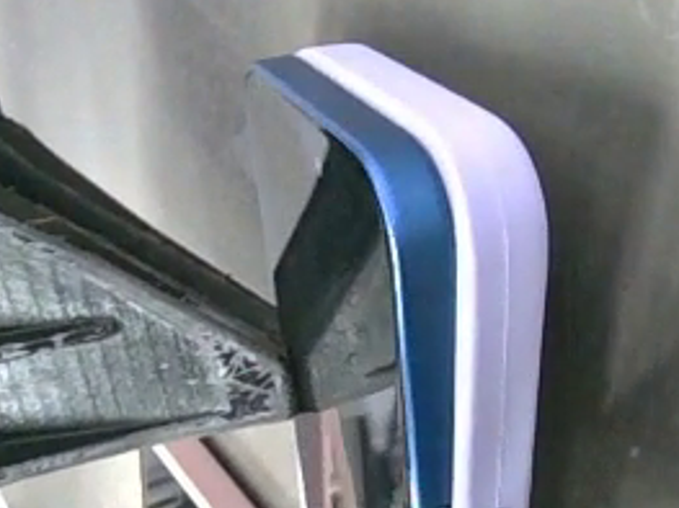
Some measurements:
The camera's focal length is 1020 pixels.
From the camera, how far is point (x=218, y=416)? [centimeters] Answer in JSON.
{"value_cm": 18.4}

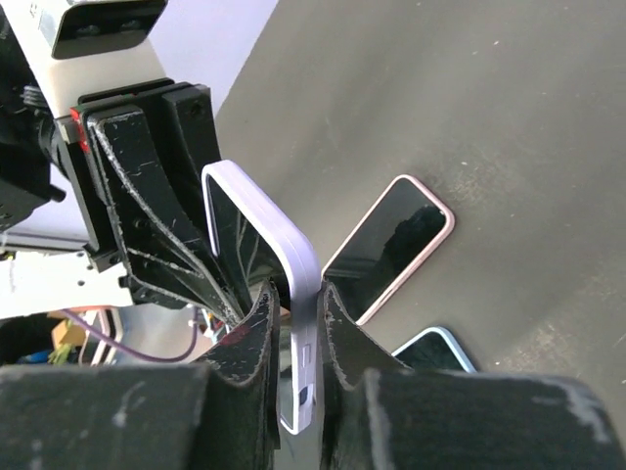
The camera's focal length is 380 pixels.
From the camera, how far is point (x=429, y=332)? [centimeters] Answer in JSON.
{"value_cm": 33.0}

